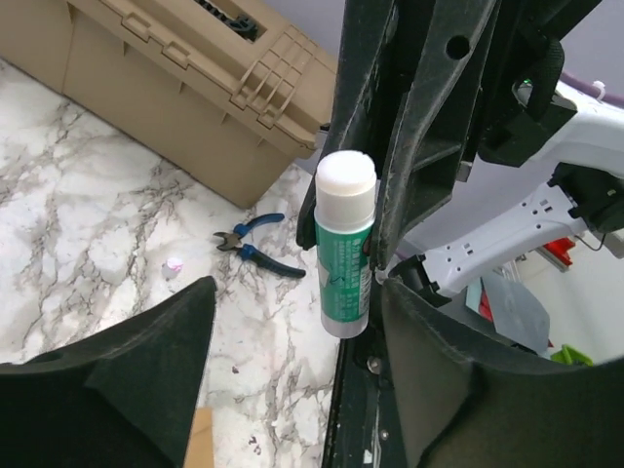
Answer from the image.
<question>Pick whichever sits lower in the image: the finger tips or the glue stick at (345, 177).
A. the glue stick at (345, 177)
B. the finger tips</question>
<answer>B</answer>
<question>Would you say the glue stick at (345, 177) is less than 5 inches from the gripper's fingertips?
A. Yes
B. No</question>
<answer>A</answer>
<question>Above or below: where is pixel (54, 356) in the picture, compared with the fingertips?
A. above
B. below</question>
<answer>B</answer>
